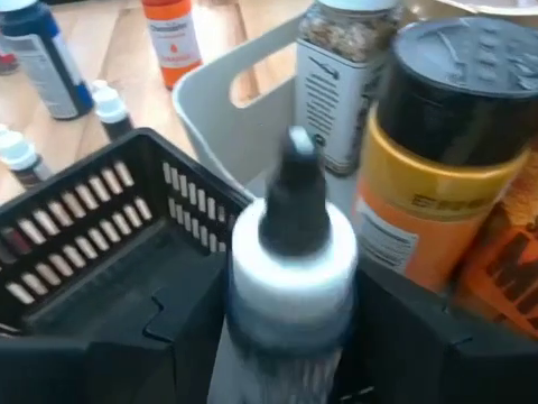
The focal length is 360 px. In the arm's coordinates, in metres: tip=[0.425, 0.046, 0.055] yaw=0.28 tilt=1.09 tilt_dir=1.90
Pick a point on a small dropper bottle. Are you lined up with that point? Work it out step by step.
Small dropper bottle: pixel (293, 240)
Spot straight below the gripper: (296, 344)
Error right in the picture ≈ -0.001 m
Error up in the picture ≈ -0.013 m (measured in the arm's xy plane; from this camera angle, the point appears above the landing spot)
Picture right, in the arm's axes = (cos(yaw), sin(yaw)) = (cos(0.28), sin(0.28)) = (0.961, 0.276)
Picture up, in the arm's axes = (-sin(yaw), cos(yaw)) = (-0.276, 0.961)
Move = error right * picture right + error up * picture up = -0.001 * (0.961, 0.276) + (-0.013) * (-0.276, 0.961) = (0.003, -0.013) m
Goal = tip + move = (0.425, 0.046) + (0.003, -0.013) = (0.428, 0.033) m
Distance to move = sqrt(0.003^2 + (-0.013)^2) = 0.013 m
Lined up (within 0.02 m)? 0.013 < 0.02, so yes
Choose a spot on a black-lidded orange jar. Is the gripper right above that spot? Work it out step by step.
Black-lidded orange jar: pixel (442, 146)
Spot straight below the gripper: (296, 344)
Error right in the picture ≈ 0.040 m
Error up in the picture ≈ 0.017 m
Picture right, in the arm's axes = (cos(yaw), sin(yaw)) = (cos(0.28), sin(0.28)) = (0.961, 0.276)
Picture up, in the arm's axes = (-sin(yaw), cos(yaw)) = (-0.276, 0.961)
Move = error right * picture right + error up * picture up = 0.040 * (0.961, 0.276) + 0.017 * (-0.276, 0.961) = (0.034, 0.027) m
Goal = tip + move = (0.425, 0.046) + (0.034, 0.027) = (0.459, 0.073) m
Distance to move = sqrt(0.034^2 + 0.027^2) = 0.043 m
Lined up (within 0.02 m)? 0.043 >= 0.02, so no
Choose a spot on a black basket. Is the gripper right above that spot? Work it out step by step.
Black basket: pixel (73, 259)
Spot straight below the gripper: (296, 344)
Error right in the picture ≈ -0.115 m
Error up in the picture ≈ 0.046 m
Picture right, in the arm's axes = (cos(yaw), sin(yaw)) = (cos(0.28), sin(0.28)) = (0.961, 0.276)
Picture up, in the arm's axes = (-sin(yaw), cos(yaw)) = (-0.276, 0.961)
Move = error right * picture right + error up * picture up = -0.115 * (0.961, 0.276) + 0.046 * (-0.276, 0.961) = (-0.123, 0.012) m
Goal = tip + move = (0.425, 0.046) + (-0.123, 0.012) = (0.302, 0.058) m
Distance to move = sqrt((-0.123)^2 + 0.012^2) = 0.124 m
Lined up (within 0.02 m)? 0.124 >= 0.02, so no
